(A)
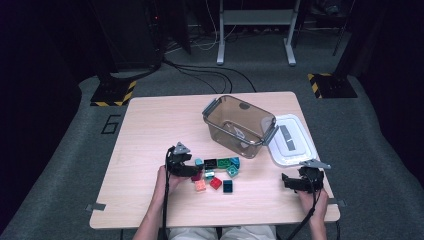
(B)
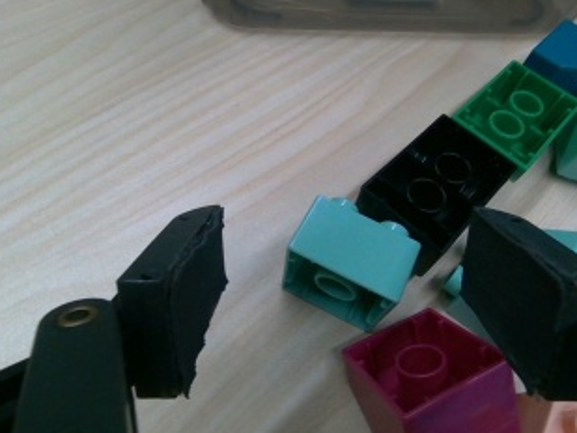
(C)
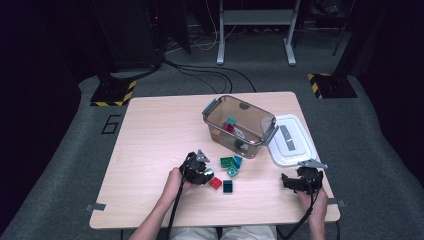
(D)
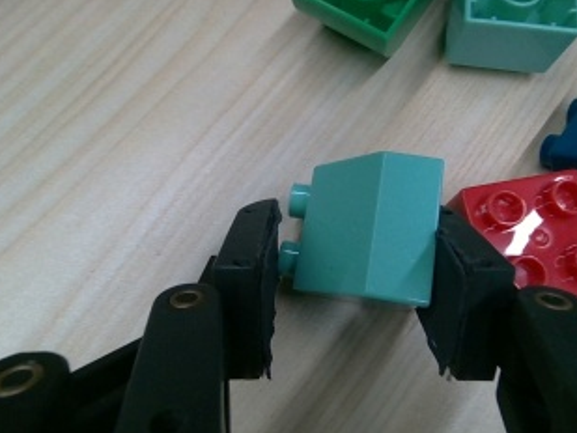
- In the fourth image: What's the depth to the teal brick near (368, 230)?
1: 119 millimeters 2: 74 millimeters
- 2: 74 millimeters
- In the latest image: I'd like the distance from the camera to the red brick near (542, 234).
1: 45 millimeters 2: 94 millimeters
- 2: 94 millimeters
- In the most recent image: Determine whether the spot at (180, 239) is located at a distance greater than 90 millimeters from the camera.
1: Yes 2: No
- 1: Yes
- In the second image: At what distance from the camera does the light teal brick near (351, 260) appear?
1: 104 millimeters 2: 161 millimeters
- 1: 104 millimeters
